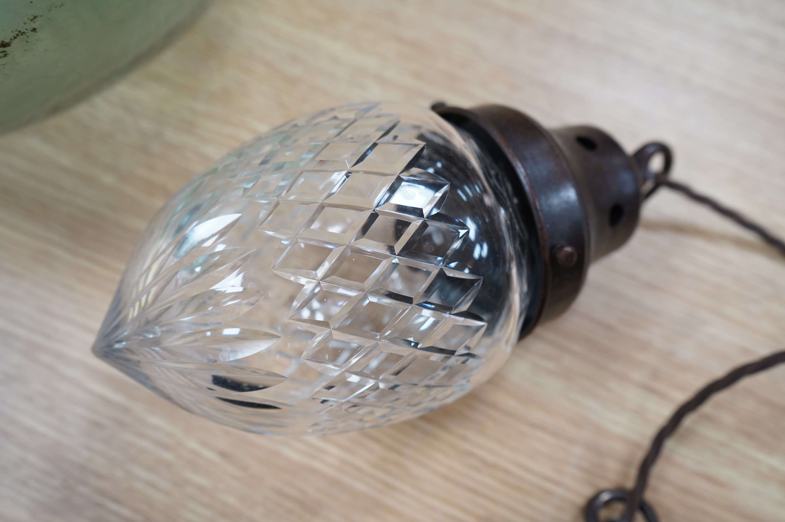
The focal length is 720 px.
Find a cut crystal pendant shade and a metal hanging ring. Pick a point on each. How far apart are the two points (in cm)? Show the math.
Cut crystal pendant shade: pixel (363, 264), depth ~ 23.1 cm
Metal hanging ring: pixel (647, 170), depth ~ 30.3 cm
Gap across the image ~ 12.2 cm
Depth gap = 30.3 - 23.1 = 7.2 cm
Total distance = sqrt(gap across the image**2 + depth gap**2) = sqrt(12.2**2 + 7.2**2) = 14.2 cm
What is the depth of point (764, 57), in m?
0.340
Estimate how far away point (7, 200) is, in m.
0.301
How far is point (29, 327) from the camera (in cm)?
28.7
